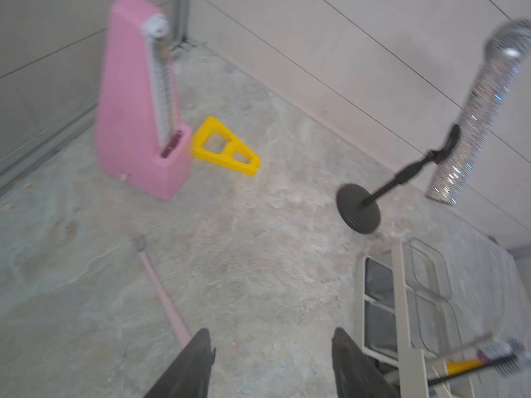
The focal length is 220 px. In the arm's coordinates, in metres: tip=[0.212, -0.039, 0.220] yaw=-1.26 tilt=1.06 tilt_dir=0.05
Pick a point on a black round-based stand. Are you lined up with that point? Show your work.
Black round-based stand: pixel (362, 217)
Going straight down, the gripper lands at: (197, 345)
Error right in the picture ≈ 0.293 m
Error up in the picture ≈ 0.216 m
Picture right, in the arm's axes = (cos(yaw), sin(yaw)) = (cos(-1.26), sin(-1.26)) = (0.306, -0.952)
Picture up, in the arm's axes = (-sin(yaw), cos(yaw)) = (0.952, 0.306)
Move = error right × picture right + error up × picture up = 0.293 × (0.306, -0.952) + 0.216 × (0.952, 0.306) = (0.295, -0.213) m
Target = tip + move = (0.212, -0.039) + (0.295, -0.213) = (0.507, -0.252) m
Distance to move = √(0.295² + (-0.213)²) = 0.364 m
Lined up (within 0.02 m)? 0.364 ≥ 0.02, so no
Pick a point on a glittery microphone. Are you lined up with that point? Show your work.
Glittery microphone: pixel (512, 40)
Going straight down, the gripper lands at: (197, 345)
Error right in the picture ≈ 0.280 m
Error up in the picture ≈ 0.300 m
Picture right, in the arm's axes = (cos(yaw), sin(yaw)) = (cos(-1.26), sin(-1.26)) = (0.306, -0.952)
Picture up, in the arm's axes = (-sin(yaw), cos(yaw)) = (0.952, 0.306)
Move = error right × picture right + error up × picture up = 0.280 × (0.306, -0.952) + 0.300 × (0.952, 0.306) = (0.371, -0.175) m
Target = tip + move = (0.212, -0.039) + (0.371, -0.175) = (0.583, -0.214) m
Distance to move = √(0.371² + (-0.175)²) = 0.410 m
Lined up (within 0.02 m)? 0.410 ≥ 0.02, so no
